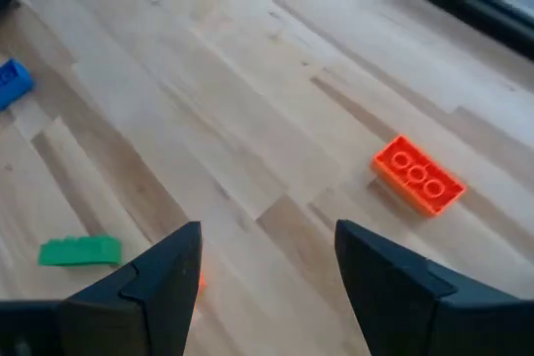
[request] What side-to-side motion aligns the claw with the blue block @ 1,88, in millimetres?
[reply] 295mm to the left
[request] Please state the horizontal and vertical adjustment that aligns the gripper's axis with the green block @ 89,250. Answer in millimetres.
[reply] 148mm to the left and 106mm down
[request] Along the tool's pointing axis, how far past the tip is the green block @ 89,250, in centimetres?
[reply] 15.2cm
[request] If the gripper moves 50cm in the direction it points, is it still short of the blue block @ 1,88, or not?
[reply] no
